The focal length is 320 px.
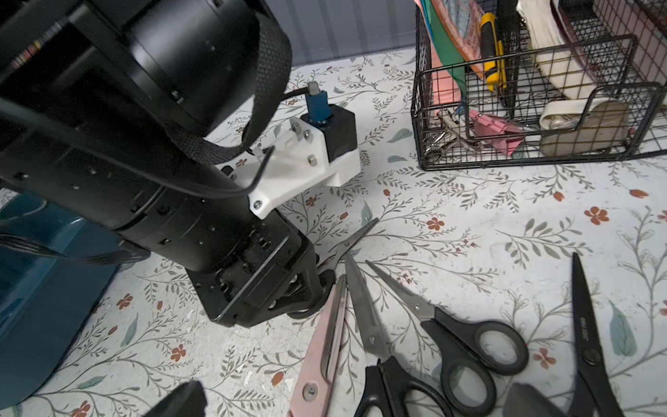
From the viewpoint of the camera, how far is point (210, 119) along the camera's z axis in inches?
5.76

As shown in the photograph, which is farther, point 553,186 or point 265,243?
point 553,186

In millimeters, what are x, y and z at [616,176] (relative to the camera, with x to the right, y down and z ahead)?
(252, -26, 264)

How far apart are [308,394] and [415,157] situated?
9.79 inches

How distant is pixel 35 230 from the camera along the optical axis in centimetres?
43.3

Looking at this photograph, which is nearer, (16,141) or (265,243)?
(16,141)

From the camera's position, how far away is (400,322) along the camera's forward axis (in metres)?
0.25

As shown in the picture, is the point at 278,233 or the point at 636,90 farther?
the point at 636,90

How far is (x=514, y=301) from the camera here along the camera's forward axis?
0.23 m

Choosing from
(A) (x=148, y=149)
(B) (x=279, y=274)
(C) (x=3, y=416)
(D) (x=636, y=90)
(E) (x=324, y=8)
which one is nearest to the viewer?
(A) (x=148, y=149)

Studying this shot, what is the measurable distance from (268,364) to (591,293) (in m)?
0.25

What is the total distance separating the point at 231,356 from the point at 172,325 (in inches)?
3.16

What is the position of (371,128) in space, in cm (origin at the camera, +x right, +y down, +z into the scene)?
(5.1, -9.8, 41.8)

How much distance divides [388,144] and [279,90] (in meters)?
0.26

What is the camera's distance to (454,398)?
7.78 inches

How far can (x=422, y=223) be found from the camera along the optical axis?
0.981ft

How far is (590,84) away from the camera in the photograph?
0.29 m

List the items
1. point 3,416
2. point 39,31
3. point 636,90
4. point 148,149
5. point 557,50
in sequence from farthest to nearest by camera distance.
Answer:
point 3,416
point 557,50
point 636,90
point 148,149
point 39,31

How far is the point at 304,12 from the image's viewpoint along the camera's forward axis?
0.55 meters

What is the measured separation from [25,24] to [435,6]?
362 mm

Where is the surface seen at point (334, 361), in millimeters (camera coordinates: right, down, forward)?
(1, 110, 242)

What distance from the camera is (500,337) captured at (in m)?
0.22

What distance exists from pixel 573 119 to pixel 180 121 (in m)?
0.33
